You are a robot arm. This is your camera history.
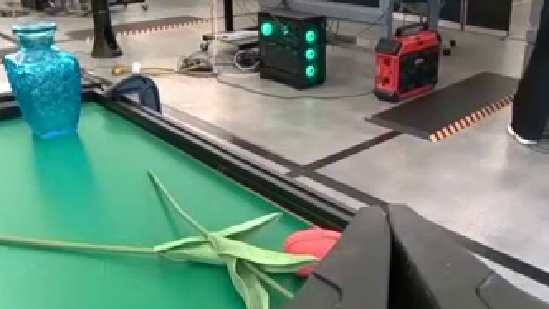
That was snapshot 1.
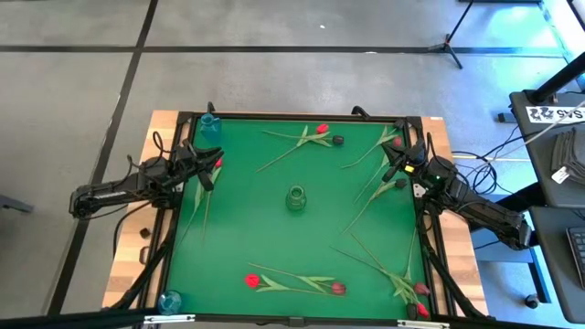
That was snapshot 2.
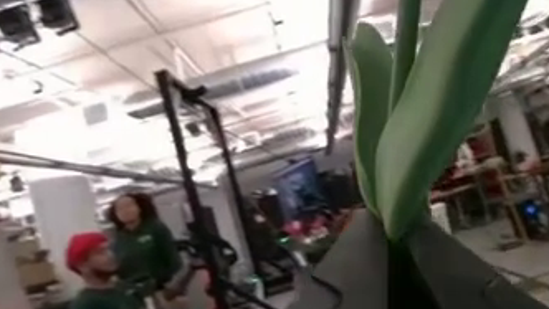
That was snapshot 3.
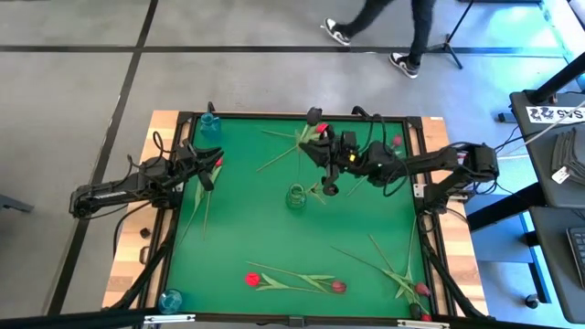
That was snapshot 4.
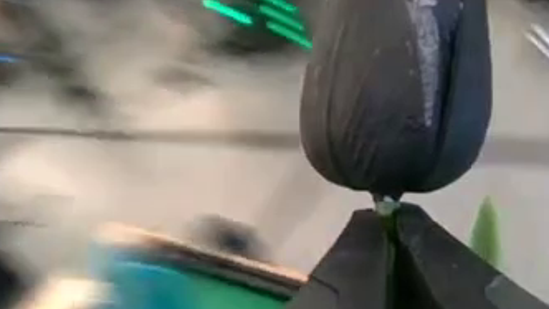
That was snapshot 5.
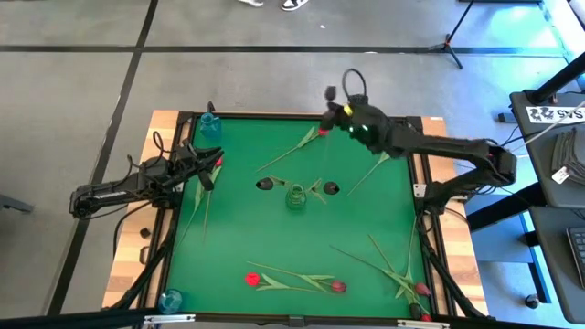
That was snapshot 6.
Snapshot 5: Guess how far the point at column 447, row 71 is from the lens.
about 0.3 ft
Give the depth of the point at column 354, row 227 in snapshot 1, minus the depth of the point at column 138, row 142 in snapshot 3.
-17.0 ft
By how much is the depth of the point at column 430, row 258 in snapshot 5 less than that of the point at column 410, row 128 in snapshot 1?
9.7 ft
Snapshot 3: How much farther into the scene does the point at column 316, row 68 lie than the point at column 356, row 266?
about 15.4 ft
